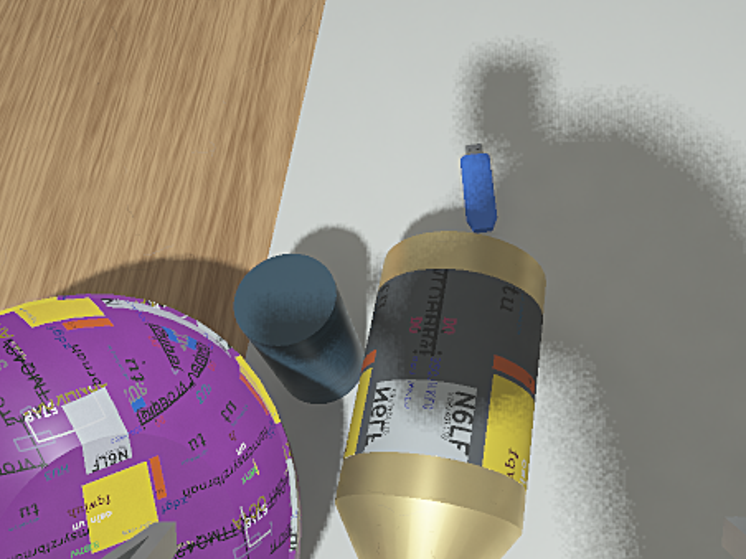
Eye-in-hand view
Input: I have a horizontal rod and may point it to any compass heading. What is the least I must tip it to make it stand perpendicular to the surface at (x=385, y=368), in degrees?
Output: 55°
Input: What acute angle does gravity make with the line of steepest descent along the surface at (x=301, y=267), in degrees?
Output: 90°
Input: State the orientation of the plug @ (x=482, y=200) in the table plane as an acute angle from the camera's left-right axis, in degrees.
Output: 88°
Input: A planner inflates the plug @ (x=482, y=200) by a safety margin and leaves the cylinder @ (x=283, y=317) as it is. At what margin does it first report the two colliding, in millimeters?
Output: 70 mm
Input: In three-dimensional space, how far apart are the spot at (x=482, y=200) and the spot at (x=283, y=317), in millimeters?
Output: 119 mm
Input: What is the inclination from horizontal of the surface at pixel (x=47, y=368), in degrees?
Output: 55°
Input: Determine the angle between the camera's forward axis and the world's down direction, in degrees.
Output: 32°
